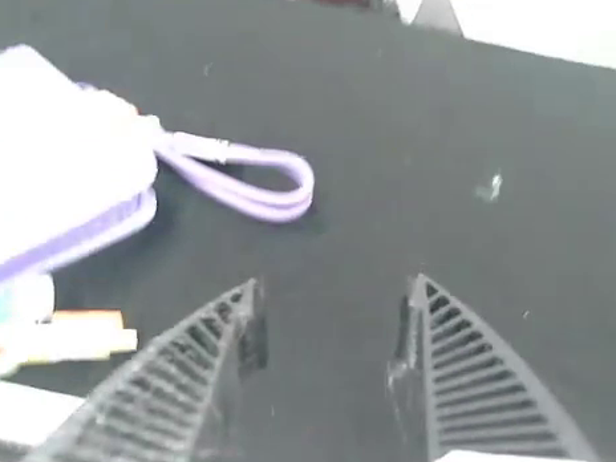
Is the surface at (19,313) located more distant from the camera compared to the surface at (433,270)? Answer: No
camera to the surface at (175,252) distance pls
Tell me briefly. Answer: Looks like 27.2 centimetres.
How do the surface at (72,68) and the surface at (109,359) compare, which is closer to the camera? Answer in a sentence. Answer: The surface at (109,359) is the nearer one.
Which is closer to where the photo was taken from, the surface at (355,49) or the surface at (226,149)? Answer in a sentence. Answer: The surface at (226,149) is the nearer one.
